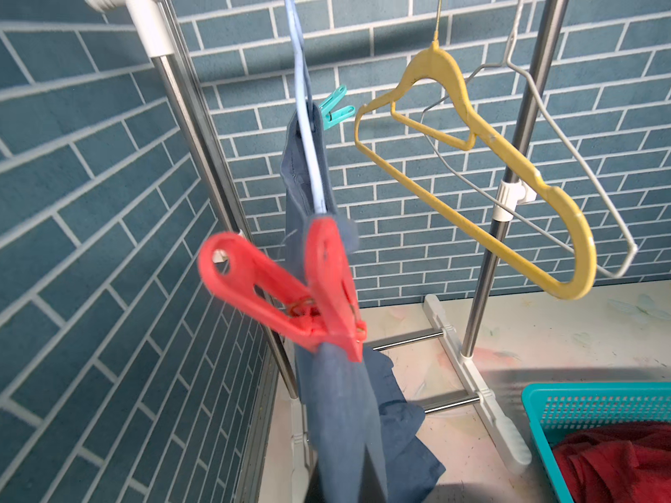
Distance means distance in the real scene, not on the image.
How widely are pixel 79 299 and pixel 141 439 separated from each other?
0.582 feet

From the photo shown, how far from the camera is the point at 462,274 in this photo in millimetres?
724

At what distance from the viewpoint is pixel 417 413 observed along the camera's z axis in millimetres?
508

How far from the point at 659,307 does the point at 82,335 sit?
113.3 cm

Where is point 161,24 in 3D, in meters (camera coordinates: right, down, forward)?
(-0.160, -0.195, 0.277)

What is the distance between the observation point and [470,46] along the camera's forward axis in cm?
47.4

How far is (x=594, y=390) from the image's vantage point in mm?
438

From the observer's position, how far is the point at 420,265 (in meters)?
0.705

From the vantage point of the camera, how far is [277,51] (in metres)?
0.495

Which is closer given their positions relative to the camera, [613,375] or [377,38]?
[377,38]

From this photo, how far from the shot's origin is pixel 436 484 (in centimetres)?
45.2

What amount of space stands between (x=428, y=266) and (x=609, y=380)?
42.2 centimetres

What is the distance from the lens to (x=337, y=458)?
0.072 m

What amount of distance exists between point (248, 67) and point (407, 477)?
71.3 centimetres

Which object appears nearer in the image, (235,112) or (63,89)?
(63,89)

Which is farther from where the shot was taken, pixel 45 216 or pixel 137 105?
pixel 137 105

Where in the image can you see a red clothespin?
(319, 296)

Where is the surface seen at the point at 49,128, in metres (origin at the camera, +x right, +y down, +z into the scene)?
(-0.275, -0.111, 0.287)
